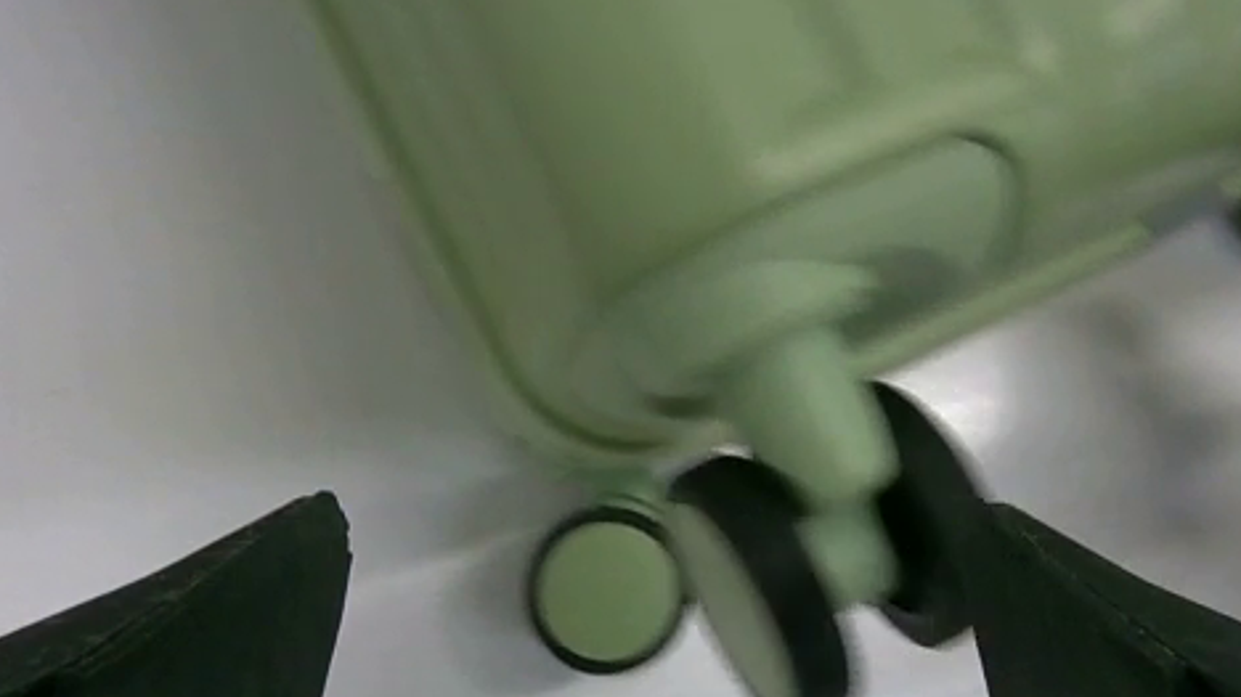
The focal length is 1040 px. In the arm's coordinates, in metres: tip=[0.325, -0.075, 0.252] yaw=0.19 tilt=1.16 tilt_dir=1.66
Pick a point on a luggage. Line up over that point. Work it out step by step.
Luggage: at (765, 72)
Where the gripper would land: (547, 618)
Gap right in the image ≈ 0.016 m
Gap up in the image ≈ 0.071 m
Image right, in the arm's axes = (cos(yaw), sin(yaw)) = (cos(0.19), sin(0.19)) = (0.982, 0.189)
Image up, in the arm's axes = (-sin(yaw), cos(yaw)) = (-0.189, 0.982)
Move = gap right * image right + gap up * image up = 0.016 * (0.982, 0.189) + 0.071 * (-0.189, 0.982) = (0.002, 0.073) m
Target = tip + move = (0.325, -0.075) + (0.002, 0.073) = (0.327, -0.002) m
Distance to move = sqrt(0.002^2 + 0.073^2) = 0.073 m
Lined up before moving (within 0.02 m)? 0.073 >= 0.02, so no
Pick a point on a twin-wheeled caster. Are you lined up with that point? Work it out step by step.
Twin-wheeled caster: at (605, 589)
Where the gripper would land: (547, 618)
Gap right in the image ≈ 0.018 m
Gap up in the image ≈ 0.010 m
Image right, in the arm's axes = (cos(yaw), sin(yaw)) = (cos(0.19), sin(0.19)) = (0.982, 0.189)
Image up, in the arm's axes = (-sin(yaw), cos(yaw)) = (-0.189, 0.982)
Move = gap right * image right + gap up * image up = 0.018 * (0.982, 0.189) + 0.010 * (-0.189, 0.982) = (0.016, 0.013) m
Target = tip + move = (0.325, -0.075) + (0.016, 0.013) = (0.341, -0.062) m
Distance to move = sqrt(0.016^2 + 0.013^2) = 0.021 m
Lined up (within 0.02 m)? 0.021 >= 0.02, so no
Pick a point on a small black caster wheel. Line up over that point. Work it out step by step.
Small black caster wheel: at (765, 602)
Where the gripper would land: (547, 618)
Gap right in the image ≈ 0.024 m
Gap up in the image ≈ -0.009 m
Image right, in the arm's axes = (cos(yaw), sin(yaw)) = (cos(0.19), sin(0.19)) = (0.982, 0.189)
Image up, in the arm's axes = (-sin(yaw), cos(yaw)) = (-0.189, 0.982)
Move = gap right * image right + gap up * image up = 0.024 * (0.982, 0.189) + (-0.009) * (-0.189, 0.982) = (0.025, -0.004) m
Target = tip + move = (0.325, -0.075) + (0.025, -0.004) = (0.350, -0.079) m
Distance to move = sqrt(0.025^2 + (-0.004)^2) = 0.025 m
Lined up before moving (within 0.02 m)? 0.025 >= 0.02, so no
